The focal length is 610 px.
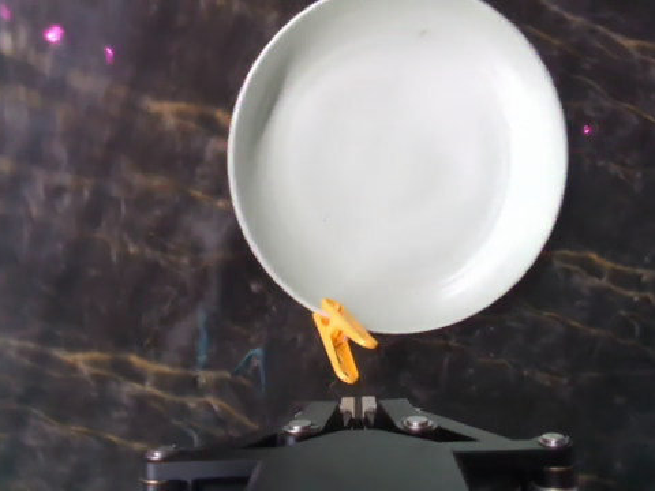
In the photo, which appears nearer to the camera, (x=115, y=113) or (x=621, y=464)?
(x=115, y=113)

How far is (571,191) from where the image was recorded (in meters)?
0.391

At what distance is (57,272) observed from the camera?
35.2 centimetres

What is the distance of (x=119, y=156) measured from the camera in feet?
1.146

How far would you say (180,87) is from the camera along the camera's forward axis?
1.148 feet

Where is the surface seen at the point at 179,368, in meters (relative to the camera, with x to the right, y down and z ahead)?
(-0.086, 0.072, 0.367)

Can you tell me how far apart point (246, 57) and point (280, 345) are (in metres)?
0.169

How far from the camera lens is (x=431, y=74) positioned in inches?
14.37

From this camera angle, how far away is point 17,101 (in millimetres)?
339

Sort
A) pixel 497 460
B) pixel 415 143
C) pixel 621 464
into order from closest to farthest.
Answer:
1. pixel 497 460
2. pixel 415 143
3. pixel 621 464

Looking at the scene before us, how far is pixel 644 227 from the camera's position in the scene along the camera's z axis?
402 mm

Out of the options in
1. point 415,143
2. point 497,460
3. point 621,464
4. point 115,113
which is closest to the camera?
point 497,460

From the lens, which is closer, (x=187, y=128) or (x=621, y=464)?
(x=187, y=128)

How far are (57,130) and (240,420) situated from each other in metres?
0.193

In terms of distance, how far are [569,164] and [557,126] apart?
44 millimetres

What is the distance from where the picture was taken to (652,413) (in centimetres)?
41.4

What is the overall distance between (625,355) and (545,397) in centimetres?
6.4

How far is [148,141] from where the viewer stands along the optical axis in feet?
1.150

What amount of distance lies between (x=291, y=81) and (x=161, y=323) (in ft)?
0.516

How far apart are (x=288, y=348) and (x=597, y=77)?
0.854ft

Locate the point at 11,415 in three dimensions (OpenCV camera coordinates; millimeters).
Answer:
(-174, 94, 356)

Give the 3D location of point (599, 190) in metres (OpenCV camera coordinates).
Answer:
(0.179, -0.036, 0.394)

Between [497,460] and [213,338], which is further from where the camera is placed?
[213,338]
